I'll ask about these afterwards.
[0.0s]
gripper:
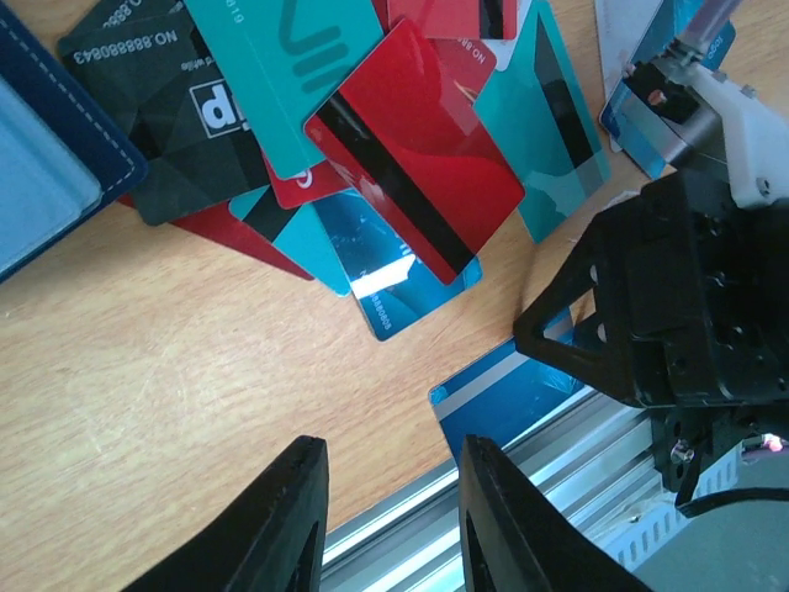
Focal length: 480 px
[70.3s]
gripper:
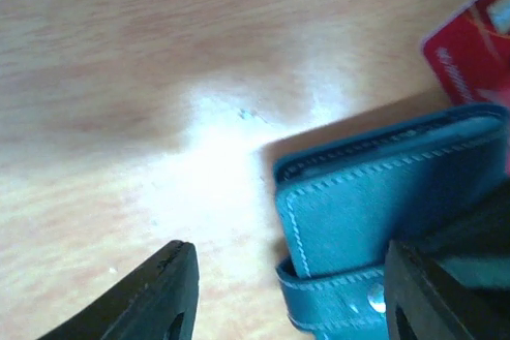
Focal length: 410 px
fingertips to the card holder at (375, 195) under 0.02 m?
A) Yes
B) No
B)
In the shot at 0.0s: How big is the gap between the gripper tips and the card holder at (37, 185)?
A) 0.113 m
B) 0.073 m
A)
